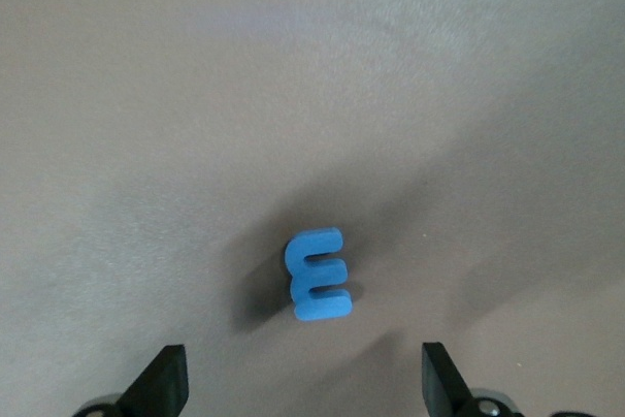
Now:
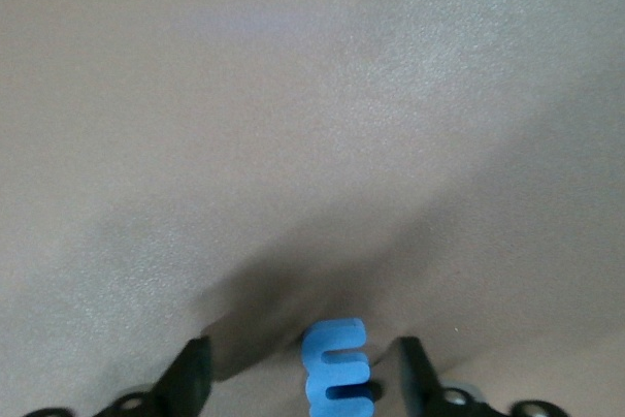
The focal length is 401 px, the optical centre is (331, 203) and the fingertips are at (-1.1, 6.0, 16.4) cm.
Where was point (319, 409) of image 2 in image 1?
[302, 308]
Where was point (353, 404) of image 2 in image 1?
[333, 302]
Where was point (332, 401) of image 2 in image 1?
[314, 300]
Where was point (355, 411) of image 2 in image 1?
[335, 308]
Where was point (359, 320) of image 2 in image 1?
[336, 229]
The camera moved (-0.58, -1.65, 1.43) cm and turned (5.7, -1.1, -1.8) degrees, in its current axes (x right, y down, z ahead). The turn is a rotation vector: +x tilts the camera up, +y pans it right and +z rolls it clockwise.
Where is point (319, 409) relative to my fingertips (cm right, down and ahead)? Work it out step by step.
Same point in image 1: (302, 308)
Lens distortion: small
Without the rotation = (302, 308) rotated by (-5.7, 1.1, 1.8) degrees = (305, 351)
Disparity in y = 351 − 409 = -58 px
Pixels from centre = 351 − 203 = 148 px
Depth = (focal length × move down − pixels from centre × move ahead) ÷ disparity = (401 × (-1.65) − 148 × 1.43) ÷ (-58) = (-661.65 − 211.64) ÷ (-58) = -873.29 ÷ (-58) = 15.1 cm
Right of the camera = (x − centre x) × depth ÷ focal length = (319 − 331) × 15.1 ÷ 401 = -0.5 cm
Down from the camera = (y − centre y) × depth ÷ focal length = (409 − 203) × 15.1 ÷ 401 = 7.8 cm
From the fingertips = (right, down, depth) − fingertips = (-0.5, 7.8, 15.1) − (-1.1, 6.0, 16.4) = (0.6, 1.8, -1.3) cm
Between the fingers? maybe
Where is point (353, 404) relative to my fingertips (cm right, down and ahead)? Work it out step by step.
Same point in image 1: (333, 302)
Lens distortion: small
Without the rotation = (333, 302) rotated by (-5.7, 1.1, 1.8) degrees = (337, 346)
Disparity in y = 346 − 404 = -58 px
Pixels from centre = 346 − 203 = 143 px
Depth = (focal length × move down − pixels from centre × move ahead) ÷ disparity = (401 × (-1.65) − 143 × 1.43) ÷ (-58) = (-661.65 − 204.49) ÷ (-58) = -866.14 ÷ (-58) = 14.9 cm
Right of the camera = (x − centre x) × depth ÷ focal length = (353 − 331) × 14.9 ÷ 401 = 0.8 cm
Down from the camera = (y − centre y) × depth ÷ focal length = (404 − 203) × 14.9 ÷ 401 = 7.5 cm
From the fingertips = (right, down, depth) − fingertips = (0.8, 7.5, 14.9) − (-1.1, 6.0, 16.4) = (1.9, 1.5, -1.5) cm
Between the fingers? maybe
